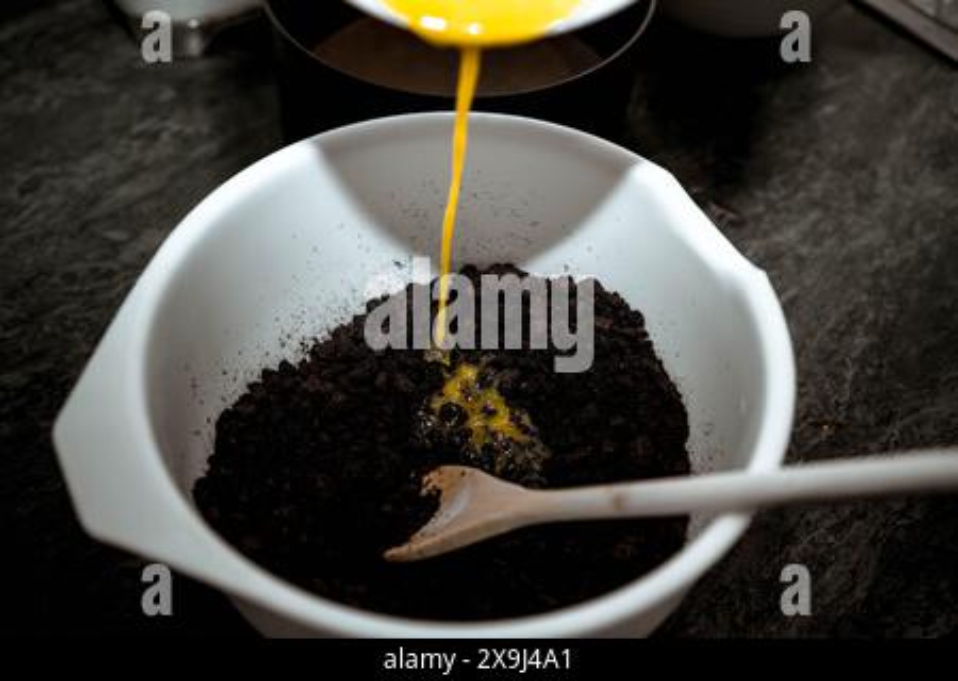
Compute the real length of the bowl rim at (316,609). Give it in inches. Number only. 9.4
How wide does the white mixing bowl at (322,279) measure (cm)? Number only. 28.0
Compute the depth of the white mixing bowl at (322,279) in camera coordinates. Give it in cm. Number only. 66.1
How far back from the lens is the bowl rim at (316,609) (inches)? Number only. 19.2
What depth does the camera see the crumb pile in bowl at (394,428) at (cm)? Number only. 62.4
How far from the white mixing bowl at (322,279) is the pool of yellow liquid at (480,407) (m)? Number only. 0.089
